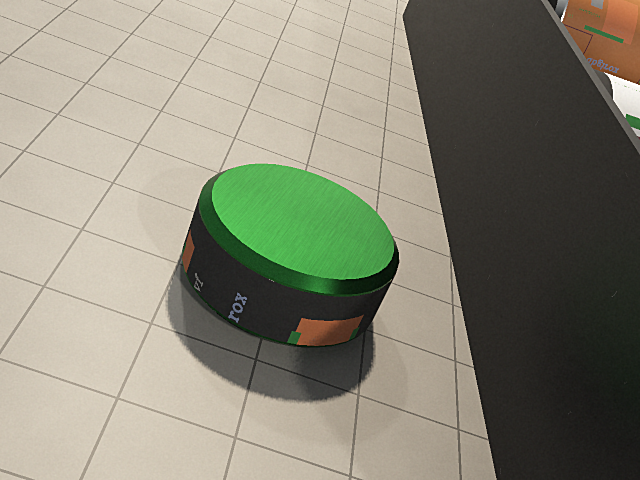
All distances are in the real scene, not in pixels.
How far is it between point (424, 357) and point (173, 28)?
29.6 cm

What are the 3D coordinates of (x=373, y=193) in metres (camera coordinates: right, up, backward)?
(0.028, 0.025, -0.460)

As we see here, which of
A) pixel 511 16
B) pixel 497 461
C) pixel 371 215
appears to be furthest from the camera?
pixel 511 16

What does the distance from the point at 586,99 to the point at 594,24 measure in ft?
0.692

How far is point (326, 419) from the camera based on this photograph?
12.14 inches

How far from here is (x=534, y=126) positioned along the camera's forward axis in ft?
1.239

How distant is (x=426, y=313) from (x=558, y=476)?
12.3cm

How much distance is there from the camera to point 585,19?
0.520 m

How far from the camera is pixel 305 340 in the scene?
1.077 feet

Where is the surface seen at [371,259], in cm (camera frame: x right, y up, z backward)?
(2.0, -0.8, -33.8)

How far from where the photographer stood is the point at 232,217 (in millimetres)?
328

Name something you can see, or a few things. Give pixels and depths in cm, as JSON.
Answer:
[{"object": "can", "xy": [288, 255], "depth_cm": 32.0}]

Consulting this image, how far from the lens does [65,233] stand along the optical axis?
34.3 centimetres

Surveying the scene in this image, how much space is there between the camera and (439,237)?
0.445 meters

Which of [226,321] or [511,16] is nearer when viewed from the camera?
[226,321]

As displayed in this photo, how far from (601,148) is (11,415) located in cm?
21.8

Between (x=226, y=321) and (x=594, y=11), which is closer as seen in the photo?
(x=226, y=321)

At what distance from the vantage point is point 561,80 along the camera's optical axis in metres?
0.364
